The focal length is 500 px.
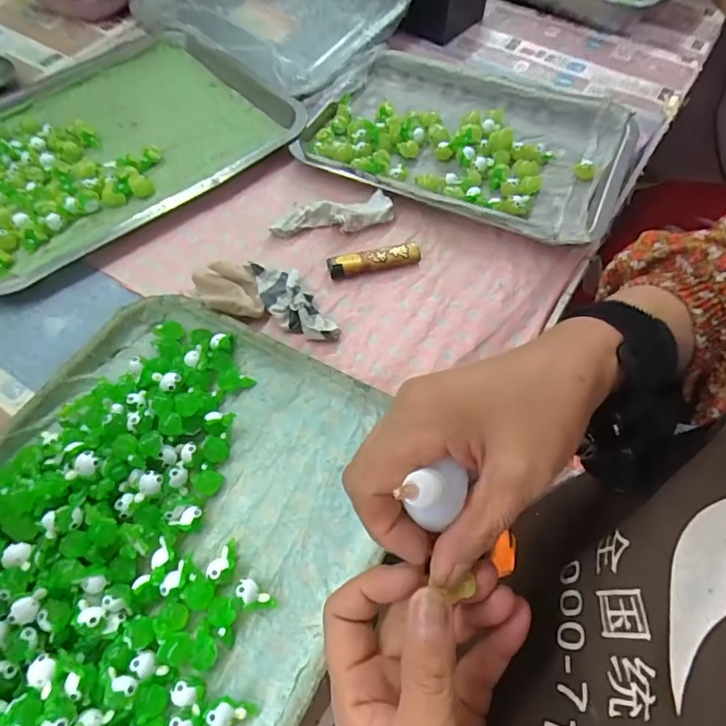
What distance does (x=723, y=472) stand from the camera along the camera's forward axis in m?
0.21

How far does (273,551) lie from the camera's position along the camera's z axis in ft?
1.02

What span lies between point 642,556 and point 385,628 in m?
0.13

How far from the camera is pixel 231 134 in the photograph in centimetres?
51.7

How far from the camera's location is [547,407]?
21.6 centimetres

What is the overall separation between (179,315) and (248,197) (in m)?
0.15

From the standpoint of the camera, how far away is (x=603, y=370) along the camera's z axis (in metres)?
0.23

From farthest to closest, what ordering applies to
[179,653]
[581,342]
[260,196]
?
[260,196]
[179,653]
[581,342]

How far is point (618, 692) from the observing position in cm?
22.0

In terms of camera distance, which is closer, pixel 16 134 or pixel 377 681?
pixel 377 681

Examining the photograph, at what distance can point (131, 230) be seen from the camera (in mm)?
432

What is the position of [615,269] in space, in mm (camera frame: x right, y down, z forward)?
(163, -60, 321)

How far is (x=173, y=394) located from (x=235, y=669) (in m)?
0.17

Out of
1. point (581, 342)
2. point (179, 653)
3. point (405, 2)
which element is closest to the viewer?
point (581, 342)

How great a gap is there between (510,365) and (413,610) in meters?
0.12

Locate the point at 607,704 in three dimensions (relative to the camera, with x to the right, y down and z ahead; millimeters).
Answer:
(109, 153, 222)

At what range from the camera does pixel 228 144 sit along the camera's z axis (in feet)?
1.65

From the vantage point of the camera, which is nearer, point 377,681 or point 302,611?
point 377,681

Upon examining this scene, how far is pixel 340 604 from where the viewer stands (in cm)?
24.4

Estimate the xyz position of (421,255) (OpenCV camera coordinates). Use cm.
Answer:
(5.2, -9.7, 44.5)

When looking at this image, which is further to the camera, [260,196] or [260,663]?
[260,196]

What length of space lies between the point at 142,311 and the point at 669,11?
75.3 cm

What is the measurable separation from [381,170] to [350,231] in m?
0.07
